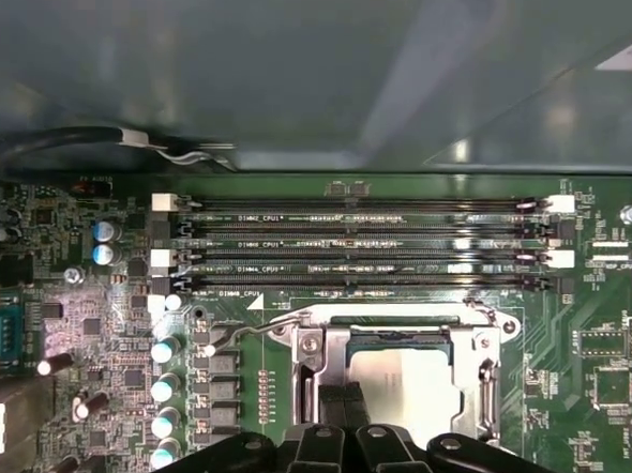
From the viewpoint of this photo, the point at <423, 86> is 3.3 inches away.
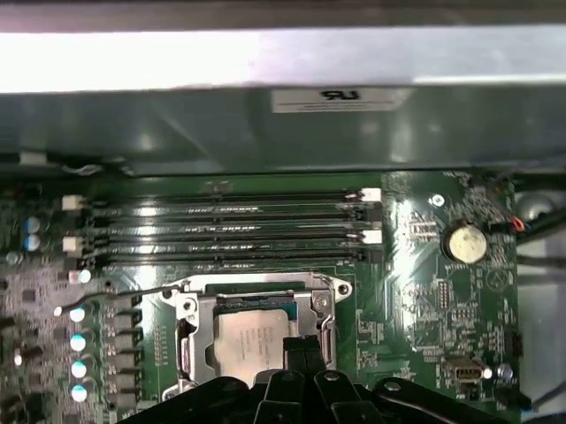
From the viewpoint of this photo, the point at <57, 200> is 7.4 inches away.
